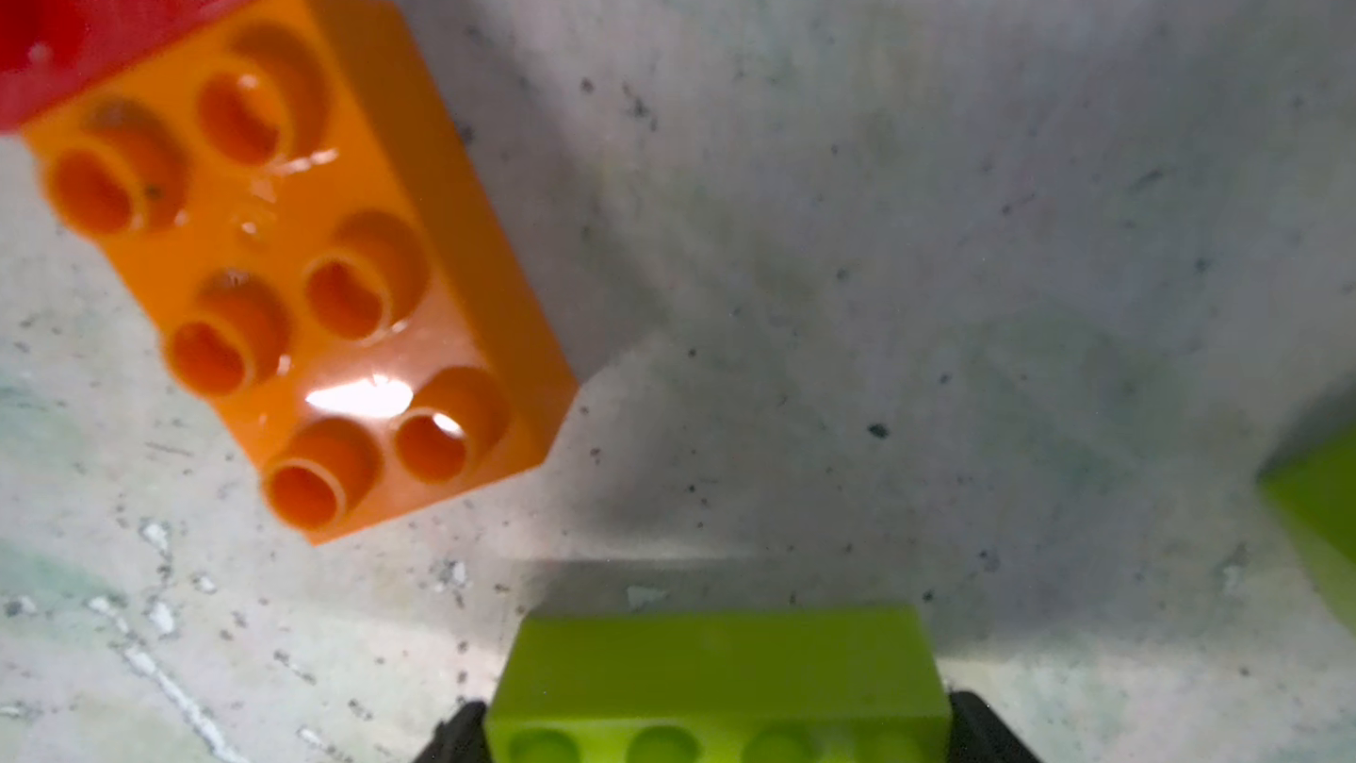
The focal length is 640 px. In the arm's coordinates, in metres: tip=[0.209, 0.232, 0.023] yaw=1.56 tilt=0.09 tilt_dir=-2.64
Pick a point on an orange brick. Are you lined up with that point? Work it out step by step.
Orange brick: at (299, 267)
Going straight down, the gripper lands at: (707, 721)
Error right in the image ~ -0.042 m
Error up in the image ~ 0.067 m
Image right, in the arm's axes = (cos(yaw), sin(yaw)) = (cos(1.56), sin(1.56)) = (0.011, 1.000)
Image up, in the arm's axes = (-sin(yaw), cos(yaw)) = (-1.000, 0.011)
Move = error right * image right + error up * image up = -0.042 * (0.011, 1.000) + 0.067 * (-1.000, 0.011) = (-0.067, -0.041) m
Target = tip + move = (0.209, 0.232) + (-0.067, -0.041) = (0.142, 0.191) m
Distance to move = sqrt((-0.067)**2 + (-0.041)**2) = 0.079 m
Lined up (within 0.02 m)? 0.079 >= 0.02, so no
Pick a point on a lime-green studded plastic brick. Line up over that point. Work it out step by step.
Lime-green studded plastic brick: at (723, 717)
Going straight down, the gripper lands at: (707, 721)
Error right in the image ~ 0.002 m
Error up in the image ~ 0.008 m
Image right, in the arm's axes = (cos(yaw), sin(yaw)) = (cos(1.56), sin(1.56)) = (0.011, 1.000)
Image up, in the arm's axes = (-sin(yaw), cos(yaw)) = (-1.000, 0.011)
Move = error right * image right + error up * image up = 0.002 * (0.011, 1.000) + 0.008 * (-1.000, 0.011) = (-0.008, 0.002) m
Target = tip + move = (0.209, 0.232) + (-0.008, 0.002) = (0.201, 0.234) m
Distance to move = sqrt((-0.008)**2 + 0.002**2) = 0.008 m
Already lined up (within 0.02 m)? 0.008 < 0.02, so yes
